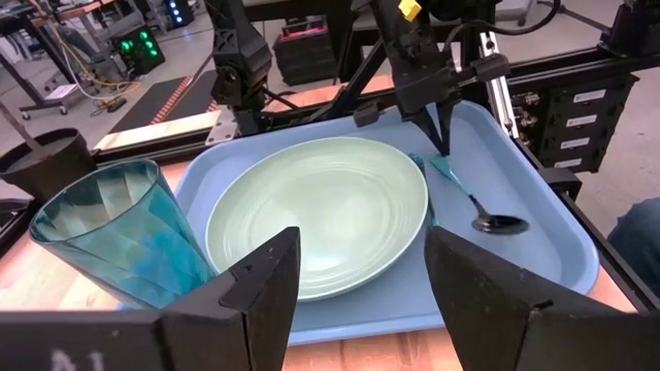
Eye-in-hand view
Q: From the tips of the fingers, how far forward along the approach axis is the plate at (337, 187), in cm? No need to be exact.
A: 30
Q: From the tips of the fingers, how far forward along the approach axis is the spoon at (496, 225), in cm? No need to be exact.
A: 20
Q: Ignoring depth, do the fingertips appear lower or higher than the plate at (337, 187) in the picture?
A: lower
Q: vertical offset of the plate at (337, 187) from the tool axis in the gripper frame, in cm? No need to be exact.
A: down 9
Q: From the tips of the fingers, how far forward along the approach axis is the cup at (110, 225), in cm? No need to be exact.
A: 10
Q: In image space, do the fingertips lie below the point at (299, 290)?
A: no
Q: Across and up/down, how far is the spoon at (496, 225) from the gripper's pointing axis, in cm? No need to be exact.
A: right 15; down 9
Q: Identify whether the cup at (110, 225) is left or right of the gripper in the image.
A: left
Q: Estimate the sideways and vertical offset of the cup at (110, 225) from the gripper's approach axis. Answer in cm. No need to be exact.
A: left 15; down 4
